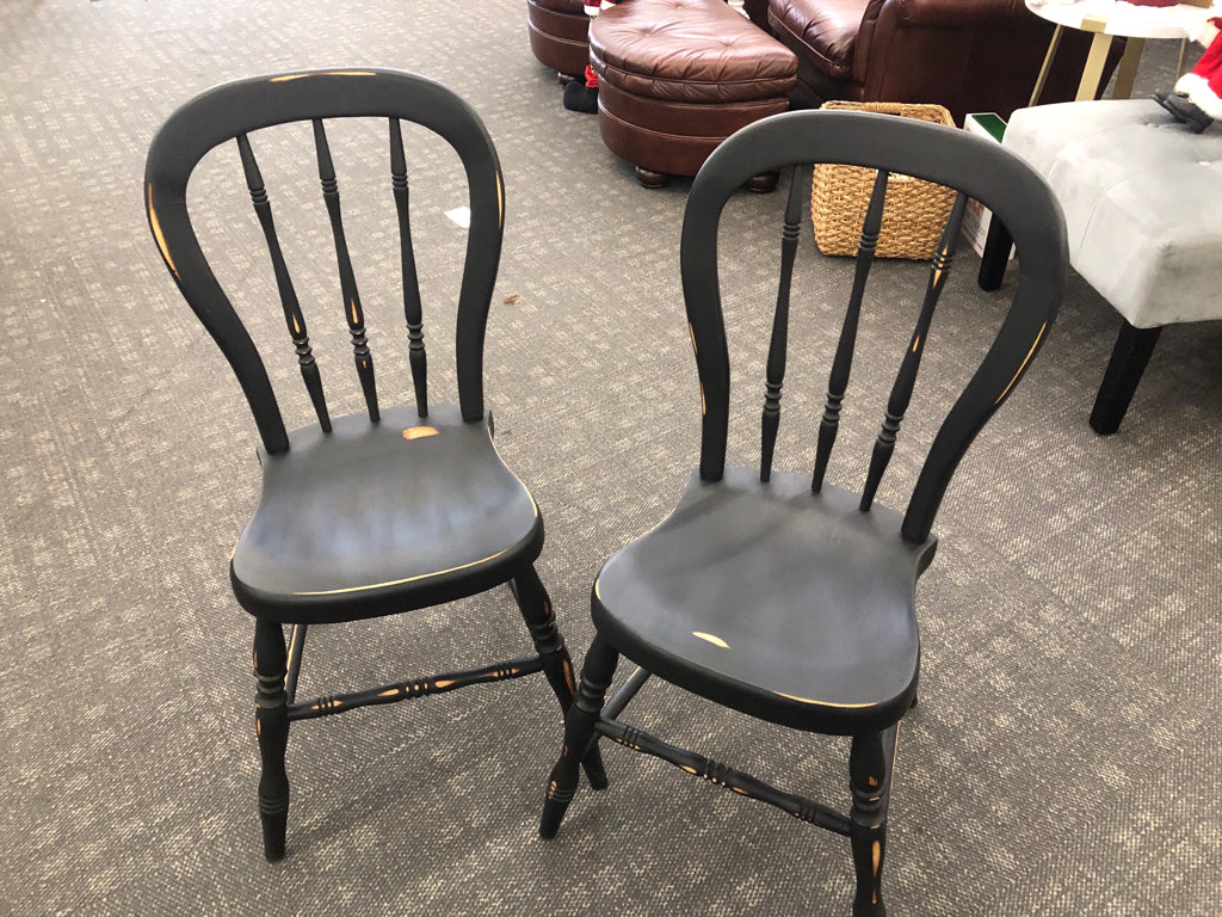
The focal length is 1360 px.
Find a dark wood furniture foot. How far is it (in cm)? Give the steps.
Position in the image: (1122, 376)
Endpoints: (1099, 434), (1142, 327)
Size in pixels = sqrt((1142 - 1099)^2 + (434 - 327)^2) = 115 px
Real size: about 19.6 cm
Depth = focal length * real size / size in pixels = 1360 * 19.6 / 115 = 231.8 cm
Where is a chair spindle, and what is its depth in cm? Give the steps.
Position in the image: (850, 330)
Endpoints: (815, 492), (883, 168)
Size in pixels = sqrt((883 - 815)^2 + (492 - 168)^2) = 331 px
Real size: about 39.0 cm
Depth = focal length * real size / size in pixels = 1360 * 39.0 / 331 = 160.2 cm
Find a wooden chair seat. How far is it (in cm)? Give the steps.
Position in the image: (773, 603)
Endpoints: (605, 566), (915, 634)
Size in pixels = sqrt((915 - 605)^2 + (634 - 566)^2) = 317 px
Real size: about 35.8 cm
Depth = focal length * real size / size in pixels = 1360 * 35.8 / 317 = 153.6 cm
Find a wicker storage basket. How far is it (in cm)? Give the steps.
Position in the image: (902, 204)
Endpoints: (850, 253), (930, 105)
Size in pixels = sqrt((930 - 850)^2 + (253 - 105)^2) = 168 px
Real size: about 35.1 cm
Depth = focal length * real size / size in pixels = 1360 * 35.1 / 168 = 284.1 cm
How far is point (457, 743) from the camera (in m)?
1.880
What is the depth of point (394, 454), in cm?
174.2
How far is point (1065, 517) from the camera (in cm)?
220.9
